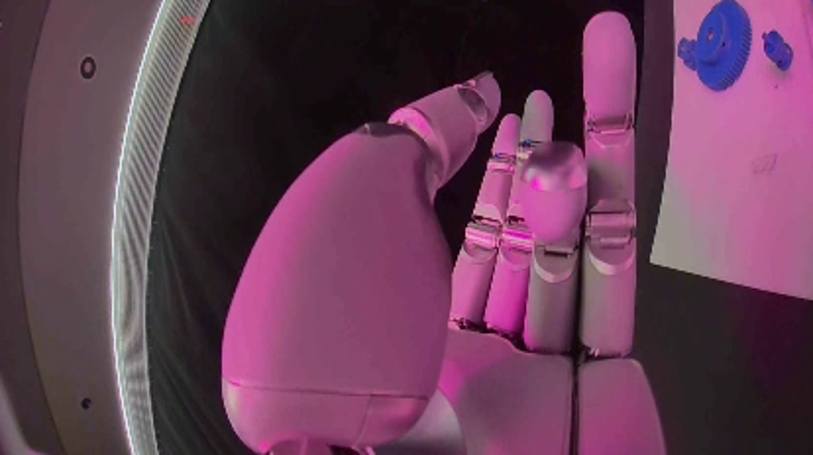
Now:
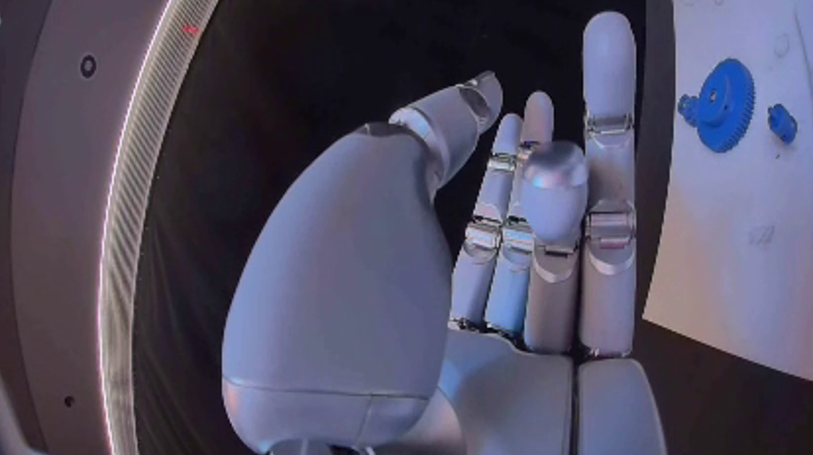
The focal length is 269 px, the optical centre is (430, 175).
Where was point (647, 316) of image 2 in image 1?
[652, 261]
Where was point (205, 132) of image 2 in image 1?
[208, 121]
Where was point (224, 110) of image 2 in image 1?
[227, 97]
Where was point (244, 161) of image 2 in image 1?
[249, 144]
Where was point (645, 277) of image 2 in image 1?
[652, 220]
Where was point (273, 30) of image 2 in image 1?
[272, 13]
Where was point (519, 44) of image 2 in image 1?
[518, 6]
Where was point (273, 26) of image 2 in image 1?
[272, 9]
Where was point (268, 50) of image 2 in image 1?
[267, 32]
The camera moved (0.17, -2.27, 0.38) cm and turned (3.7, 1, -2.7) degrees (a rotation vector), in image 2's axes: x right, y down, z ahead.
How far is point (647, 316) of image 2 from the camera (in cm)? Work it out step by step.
In image 1: (652, 261)
Lens distortion: too large to triangulate
Estimated depth ~ 19.5 cm
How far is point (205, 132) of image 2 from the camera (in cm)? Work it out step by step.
In image 1: (208, 121)
Lens distortion: too large to triangulate
Estimated depth ~ 80.9 cm
